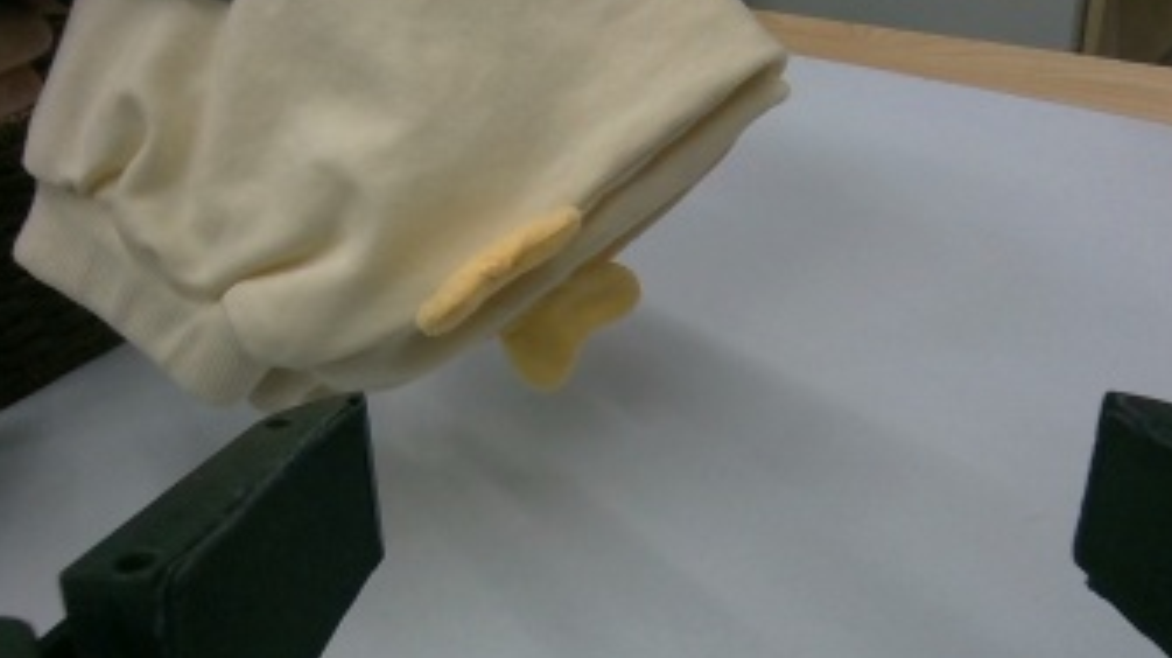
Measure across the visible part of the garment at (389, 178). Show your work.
Physical span ≈ 17.8 cm
Opposite edges: (40, 178), (697, 178)
Span in pixels = 697 - 40 = 657 px
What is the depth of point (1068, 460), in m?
0.225
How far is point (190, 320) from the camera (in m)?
0.200
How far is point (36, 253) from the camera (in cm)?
21.3
